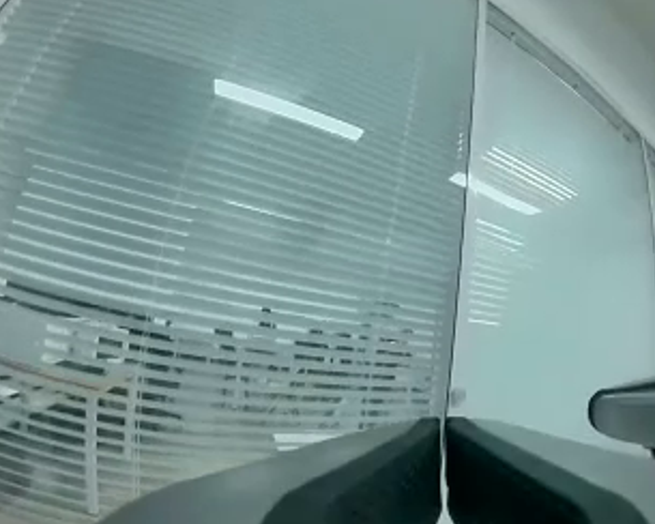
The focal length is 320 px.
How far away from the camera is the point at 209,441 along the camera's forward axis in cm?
51.4

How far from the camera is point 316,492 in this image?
2.60 inches

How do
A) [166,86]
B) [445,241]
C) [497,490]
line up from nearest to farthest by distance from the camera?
[497,490], [166,86], [445,241]

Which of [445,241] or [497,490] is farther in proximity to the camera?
[445,241]

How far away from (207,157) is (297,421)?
1.559 ft

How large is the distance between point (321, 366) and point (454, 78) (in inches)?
30.05

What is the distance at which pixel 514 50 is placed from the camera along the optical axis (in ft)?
2.772

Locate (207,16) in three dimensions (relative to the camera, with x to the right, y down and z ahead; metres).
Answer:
(-0.271, -0.478, 0.588)

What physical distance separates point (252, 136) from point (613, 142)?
53.85 inches

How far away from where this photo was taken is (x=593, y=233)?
833mm

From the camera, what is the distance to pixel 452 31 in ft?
2.495

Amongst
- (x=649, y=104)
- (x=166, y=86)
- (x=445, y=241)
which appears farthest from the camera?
(x=649, y=104)

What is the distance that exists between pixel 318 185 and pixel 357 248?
13.7 centimetres

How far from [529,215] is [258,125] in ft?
2.289

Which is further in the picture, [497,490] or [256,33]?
[256,33]

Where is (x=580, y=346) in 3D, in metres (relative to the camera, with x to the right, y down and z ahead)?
(0.737, 0.263, 0.747)

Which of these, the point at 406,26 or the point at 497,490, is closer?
the point at 497,490

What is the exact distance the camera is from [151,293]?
528mm

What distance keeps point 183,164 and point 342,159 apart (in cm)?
28.4

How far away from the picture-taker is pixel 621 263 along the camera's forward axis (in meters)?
0.858

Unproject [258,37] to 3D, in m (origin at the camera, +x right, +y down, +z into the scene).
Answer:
(-0.164, -0.444, 0.612)

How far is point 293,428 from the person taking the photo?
21.50 inches

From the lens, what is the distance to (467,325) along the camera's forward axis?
0.659 m
